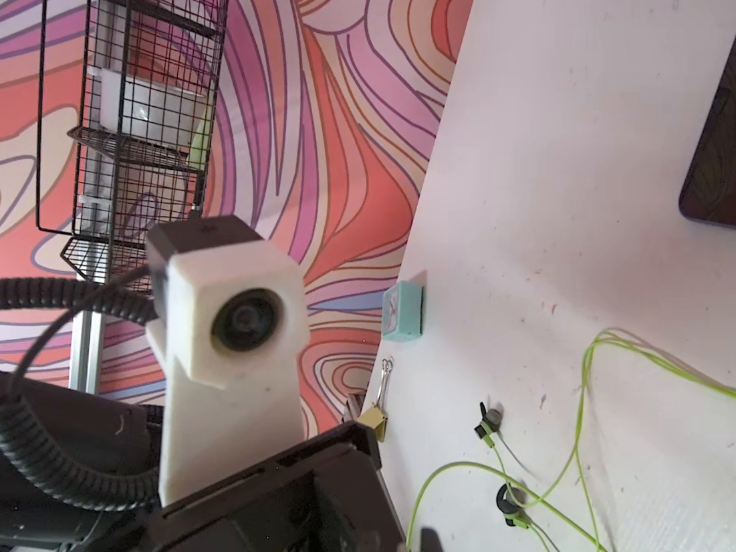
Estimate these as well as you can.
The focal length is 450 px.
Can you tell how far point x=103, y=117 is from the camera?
~44.6 centimeters
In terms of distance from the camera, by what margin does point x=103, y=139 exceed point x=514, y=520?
~13.4 centimeters
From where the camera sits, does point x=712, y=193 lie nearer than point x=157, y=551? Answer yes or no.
no
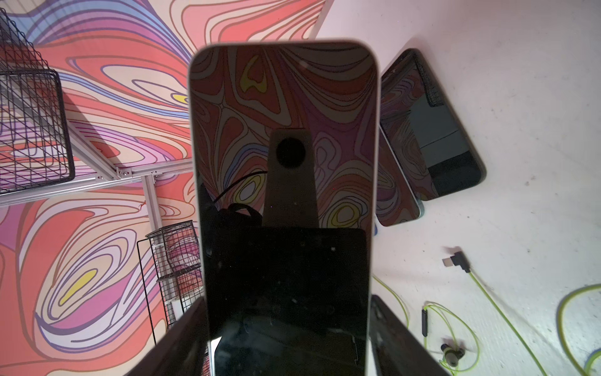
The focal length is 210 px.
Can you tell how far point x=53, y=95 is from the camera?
~29.0 centimeters
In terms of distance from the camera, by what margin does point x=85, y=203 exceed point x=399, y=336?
~51.9 centimeters
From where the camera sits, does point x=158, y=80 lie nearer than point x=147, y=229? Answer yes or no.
yes
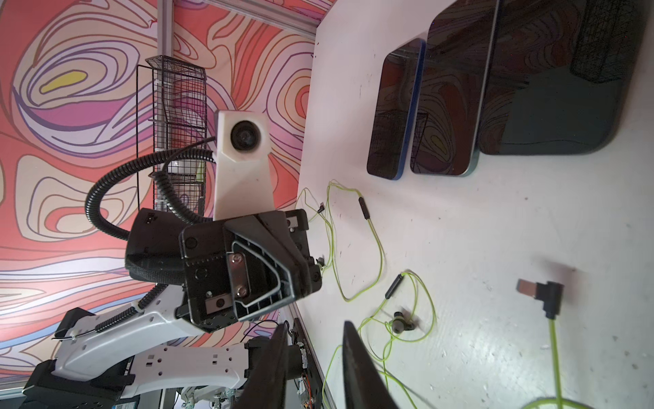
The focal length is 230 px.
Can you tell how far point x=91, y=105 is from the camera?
~54.0 centimeters
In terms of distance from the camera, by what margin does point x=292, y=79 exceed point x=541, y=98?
~54.3 centimeters
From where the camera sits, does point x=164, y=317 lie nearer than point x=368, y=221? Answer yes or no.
yes
